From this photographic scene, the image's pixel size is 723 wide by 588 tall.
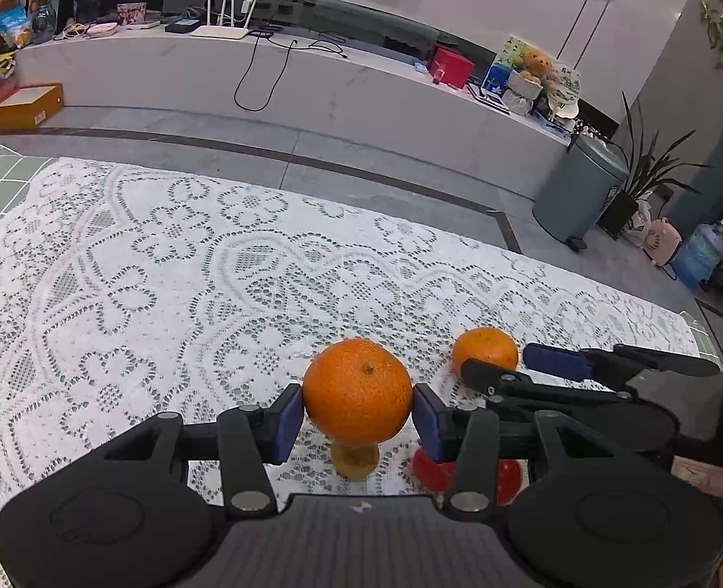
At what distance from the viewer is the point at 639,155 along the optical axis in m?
1.391

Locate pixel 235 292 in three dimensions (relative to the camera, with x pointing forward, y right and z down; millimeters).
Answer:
(248, -87, -1)

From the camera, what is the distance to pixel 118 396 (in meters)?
0.176

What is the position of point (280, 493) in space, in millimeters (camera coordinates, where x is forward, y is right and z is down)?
(172, -42, 104)

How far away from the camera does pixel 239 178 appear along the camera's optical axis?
1.021 meters

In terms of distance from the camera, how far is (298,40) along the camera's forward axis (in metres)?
1.148

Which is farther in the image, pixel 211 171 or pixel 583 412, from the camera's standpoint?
pixel 211 171

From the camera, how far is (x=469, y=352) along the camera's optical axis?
235mm

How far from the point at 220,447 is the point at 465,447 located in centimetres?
5.8

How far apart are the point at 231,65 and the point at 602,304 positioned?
1.306 metres

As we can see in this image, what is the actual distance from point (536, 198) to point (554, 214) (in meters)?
0.191

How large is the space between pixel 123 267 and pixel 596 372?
33.1cm

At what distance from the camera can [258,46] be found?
1036 millimetres

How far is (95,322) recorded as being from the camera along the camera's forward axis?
0.199m

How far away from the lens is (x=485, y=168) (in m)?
1.398

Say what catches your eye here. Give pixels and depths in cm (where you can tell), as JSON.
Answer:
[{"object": "small yellowish fruit", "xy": [355, 462], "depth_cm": 17.8}, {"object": "lace cloth", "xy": [159, 295]}, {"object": "red fruit", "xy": [432, 470]}]

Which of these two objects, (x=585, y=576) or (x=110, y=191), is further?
(x=110, y=191)

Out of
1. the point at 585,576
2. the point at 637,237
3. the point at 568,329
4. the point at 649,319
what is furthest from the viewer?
the point at 637,237
